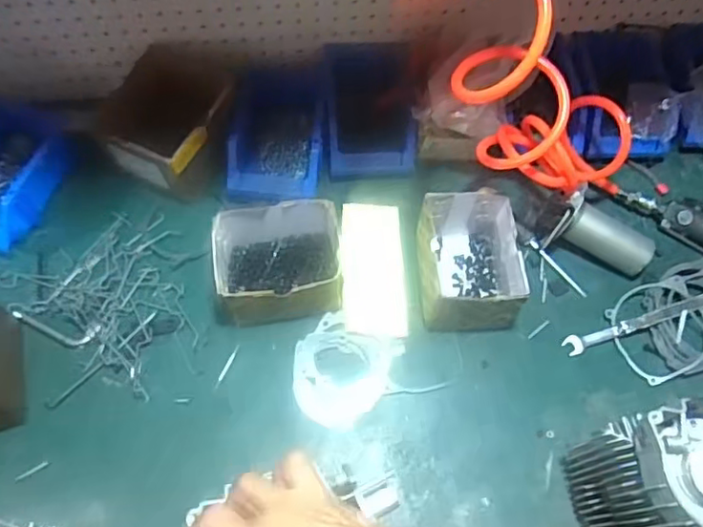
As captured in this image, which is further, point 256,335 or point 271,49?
point 271,49

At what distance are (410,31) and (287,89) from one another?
18.7 cm

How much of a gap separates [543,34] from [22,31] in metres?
0.64

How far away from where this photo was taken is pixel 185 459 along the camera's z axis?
0.69 m

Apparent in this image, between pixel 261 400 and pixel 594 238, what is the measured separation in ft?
1.52

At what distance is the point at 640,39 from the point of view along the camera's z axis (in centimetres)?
85.2

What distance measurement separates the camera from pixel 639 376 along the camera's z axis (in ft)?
2.38

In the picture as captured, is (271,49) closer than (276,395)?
No

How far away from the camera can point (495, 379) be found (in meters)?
0.73

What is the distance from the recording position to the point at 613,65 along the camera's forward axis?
0.83 metres

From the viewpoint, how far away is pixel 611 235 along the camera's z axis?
769mm

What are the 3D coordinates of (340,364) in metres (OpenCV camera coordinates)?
(-0.013, 0.120, 0.726)

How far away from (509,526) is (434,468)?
98 mm

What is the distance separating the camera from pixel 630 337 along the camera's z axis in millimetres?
752

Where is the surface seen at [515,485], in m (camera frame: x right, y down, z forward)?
(0.181, 0.246, 0.675)

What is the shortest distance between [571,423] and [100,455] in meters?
0.54

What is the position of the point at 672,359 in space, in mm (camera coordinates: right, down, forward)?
(387, 115, 734)

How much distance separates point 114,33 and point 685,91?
2.448 ft

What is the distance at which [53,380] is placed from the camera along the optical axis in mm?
714

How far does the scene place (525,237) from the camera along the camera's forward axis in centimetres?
80.3
